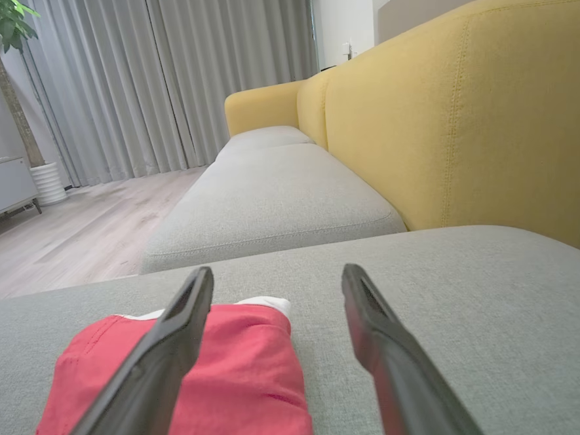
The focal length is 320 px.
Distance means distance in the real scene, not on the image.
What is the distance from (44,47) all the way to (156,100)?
1.152 m

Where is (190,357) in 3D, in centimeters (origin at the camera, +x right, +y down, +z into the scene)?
(-2.6, 3.6, 7.9)

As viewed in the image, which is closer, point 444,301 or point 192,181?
point 444,301

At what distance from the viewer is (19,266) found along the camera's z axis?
1550 millimetres

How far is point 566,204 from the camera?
575 millimetres

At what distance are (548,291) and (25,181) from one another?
3.208 meters

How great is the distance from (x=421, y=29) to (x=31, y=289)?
64.85 inches

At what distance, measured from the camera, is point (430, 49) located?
0.580 metres

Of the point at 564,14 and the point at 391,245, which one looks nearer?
the point at 391,245

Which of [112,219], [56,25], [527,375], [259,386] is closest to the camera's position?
[259,386]

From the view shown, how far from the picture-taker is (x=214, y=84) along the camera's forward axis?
11.136 feet

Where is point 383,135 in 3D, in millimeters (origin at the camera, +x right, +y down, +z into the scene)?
(219, -191, 793)

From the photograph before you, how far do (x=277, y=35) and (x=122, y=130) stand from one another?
185.4cm

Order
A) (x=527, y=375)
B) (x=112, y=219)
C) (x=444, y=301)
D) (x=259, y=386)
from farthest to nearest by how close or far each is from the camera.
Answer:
1. (x=112, y=219)
2. (x=444, y=301)
3. (x=527, y=375)
4. (x=259, y=386)

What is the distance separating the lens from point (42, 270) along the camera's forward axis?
4.835 ft

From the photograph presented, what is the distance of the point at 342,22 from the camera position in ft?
7.228

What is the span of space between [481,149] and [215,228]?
1.616 ft

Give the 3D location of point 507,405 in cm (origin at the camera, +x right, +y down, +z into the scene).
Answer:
(13.8, 11.9, 19.7)

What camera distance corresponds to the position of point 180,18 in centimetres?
319.0

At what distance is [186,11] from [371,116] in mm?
3092

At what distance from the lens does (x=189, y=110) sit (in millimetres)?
3444

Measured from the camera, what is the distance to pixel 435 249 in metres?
0.414

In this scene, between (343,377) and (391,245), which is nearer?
(343,377)
